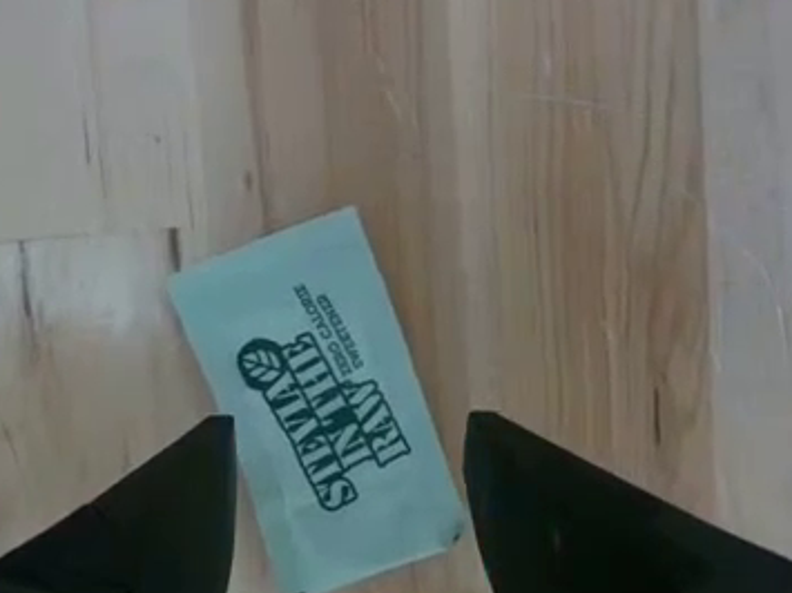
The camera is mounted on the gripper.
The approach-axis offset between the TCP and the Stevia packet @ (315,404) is 0.017 m.
